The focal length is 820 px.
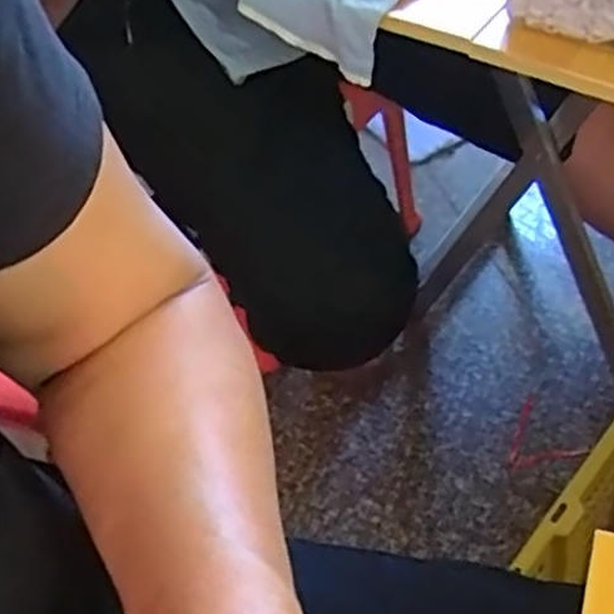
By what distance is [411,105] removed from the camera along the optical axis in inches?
35.76

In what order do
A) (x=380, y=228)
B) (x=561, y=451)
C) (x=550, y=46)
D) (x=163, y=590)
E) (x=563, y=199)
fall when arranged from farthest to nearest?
1. (x=561, y=451)
2. (x=563, y=199)
3. (x=380, y=228)
4. (x=550, y=46)
5. (x=163, y=590)

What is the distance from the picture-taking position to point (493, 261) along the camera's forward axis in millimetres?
1145

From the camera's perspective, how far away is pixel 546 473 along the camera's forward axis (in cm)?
90.1

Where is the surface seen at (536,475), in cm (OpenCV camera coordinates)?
(26.2, 19.2, 90.1)

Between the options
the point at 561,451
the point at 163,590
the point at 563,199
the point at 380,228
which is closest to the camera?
the point at 163,590

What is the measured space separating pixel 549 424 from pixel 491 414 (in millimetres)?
71

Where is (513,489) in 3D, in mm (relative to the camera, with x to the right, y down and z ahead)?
(234, 207, 900)

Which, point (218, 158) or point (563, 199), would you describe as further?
point (563, 199)

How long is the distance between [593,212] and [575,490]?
0.47 meters

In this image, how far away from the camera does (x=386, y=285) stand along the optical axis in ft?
2.31

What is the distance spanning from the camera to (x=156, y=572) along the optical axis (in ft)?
0.86

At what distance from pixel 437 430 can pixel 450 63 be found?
17.03 inches

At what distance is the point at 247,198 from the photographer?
0.74 meters

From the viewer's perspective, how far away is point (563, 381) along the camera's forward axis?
3.233 ft

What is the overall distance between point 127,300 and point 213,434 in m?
0.06

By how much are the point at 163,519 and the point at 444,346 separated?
2.693 feet

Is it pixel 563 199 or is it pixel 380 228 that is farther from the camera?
pixel 563 199

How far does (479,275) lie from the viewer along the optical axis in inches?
44.23

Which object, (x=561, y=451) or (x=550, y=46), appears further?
(x=561, y=451)

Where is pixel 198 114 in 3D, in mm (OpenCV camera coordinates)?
(-88, -165, 737)

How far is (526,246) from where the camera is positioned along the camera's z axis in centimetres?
114.9

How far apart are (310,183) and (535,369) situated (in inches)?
17.40
